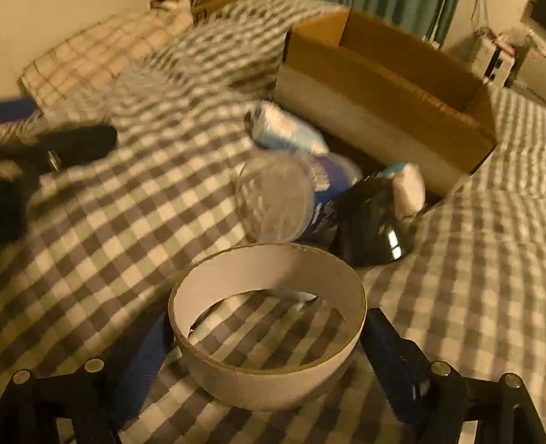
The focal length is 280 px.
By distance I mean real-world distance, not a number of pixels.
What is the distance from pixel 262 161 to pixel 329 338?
119 millimetres

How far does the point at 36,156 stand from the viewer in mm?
66

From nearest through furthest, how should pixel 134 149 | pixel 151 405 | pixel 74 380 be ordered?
pixel 74 380 < pixel 151 405 < pixel 134 149

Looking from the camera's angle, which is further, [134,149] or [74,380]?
[134,149]

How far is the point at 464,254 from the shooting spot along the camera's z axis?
0.486 ft

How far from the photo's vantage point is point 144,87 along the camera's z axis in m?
0.236

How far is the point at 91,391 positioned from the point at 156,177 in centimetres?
13.6

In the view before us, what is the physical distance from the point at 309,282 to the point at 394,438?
88 mm

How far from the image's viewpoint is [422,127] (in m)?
0.214

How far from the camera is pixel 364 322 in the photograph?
101 mm

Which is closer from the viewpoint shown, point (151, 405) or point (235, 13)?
point (151, 405)

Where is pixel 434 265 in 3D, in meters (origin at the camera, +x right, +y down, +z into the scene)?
(0.097, 0.025, 0.148)

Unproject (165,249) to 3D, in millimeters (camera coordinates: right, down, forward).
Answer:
(-61, 15, 152)

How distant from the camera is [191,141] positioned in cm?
19.9

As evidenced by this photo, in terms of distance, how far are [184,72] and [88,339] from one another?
265 millimetres

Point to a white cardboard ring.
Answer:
[269,366]

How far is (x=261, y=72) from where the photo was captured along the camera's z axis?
30.8 centimetres

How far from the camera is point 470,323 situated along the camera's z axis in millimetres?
107
